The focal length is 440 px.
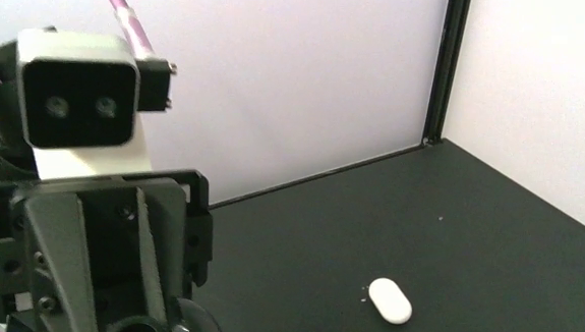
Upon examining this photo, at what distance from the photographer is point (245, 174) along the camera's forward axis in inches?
31.95

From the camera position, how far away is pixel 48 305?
6.97 inches

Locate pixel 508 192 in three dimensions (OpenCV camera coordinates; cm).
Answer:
(38.0, 4.8, 78.6)

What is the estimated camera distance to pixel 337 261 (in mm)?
641

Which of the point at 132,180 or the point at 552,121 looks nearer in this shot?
the point at 132,180

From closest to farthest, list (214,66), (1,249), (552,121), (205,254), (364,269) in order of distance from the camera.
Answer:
(1,249) → (205,254) → (364,269) → (214,66) → (552,121)

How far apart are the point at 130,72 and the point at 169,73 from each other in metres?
0.02

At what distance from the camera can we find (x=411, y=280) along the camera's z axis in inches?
24.02

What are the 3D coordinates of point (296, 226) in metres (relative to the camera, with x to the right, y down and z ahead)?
(0.006, 0.097, 0.705)

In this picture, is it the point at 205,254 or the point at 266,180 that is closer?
the point at 205,254

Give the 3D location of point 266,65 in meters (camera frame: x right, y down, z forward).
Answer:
(-0.044, -0.164, 0.729)

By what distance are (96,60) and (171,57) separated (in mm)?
514

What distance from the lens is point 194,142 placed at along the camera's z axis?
0.73 metres

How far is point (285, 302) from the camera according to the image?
22.61 inches

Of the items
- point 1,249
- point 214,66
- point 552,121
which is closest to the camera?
point 1,249

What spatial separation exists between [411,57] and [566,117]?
0.29 meters

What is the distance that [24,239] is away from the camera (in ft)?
0.56

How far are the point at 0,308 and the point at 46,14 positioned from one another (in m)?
0.49

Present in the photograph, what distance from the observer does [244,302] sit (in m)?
0.57

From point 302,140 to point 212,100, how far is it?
0.20 m

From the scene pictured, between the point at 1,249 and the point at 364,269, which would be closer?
the point at 1,249

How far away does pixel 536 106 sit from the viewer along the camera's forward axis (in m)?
0.76

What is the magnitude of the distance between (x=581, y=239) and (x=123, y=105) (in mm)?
735
